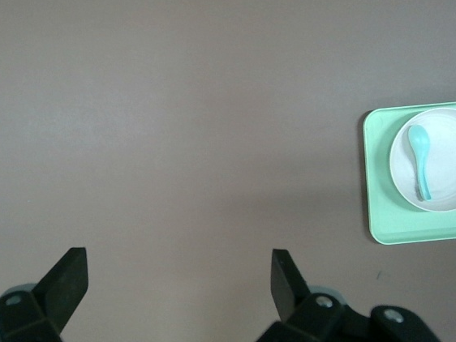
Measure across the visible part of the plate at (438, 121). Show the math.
Physical size ≈ 18.3 cm
Edges: (422, 112), (422, 208)
Size in the image = 208 - 112 = 96 px
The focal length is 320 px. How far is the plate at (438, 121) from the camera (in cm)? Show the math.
Distance = focal length · physical size / size in the image = 320 · 18.3 / 96 = 61.0 cm
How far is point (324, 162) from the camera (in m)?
0.607
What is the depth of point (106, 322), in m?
0.618
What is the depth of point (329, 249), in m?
0.613
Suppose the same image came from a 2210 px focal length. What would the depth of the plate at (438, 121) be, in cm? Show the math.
Distance = focal length · physical size / size in the image = 2210 · 18.3 / 96 = 421.3 cm
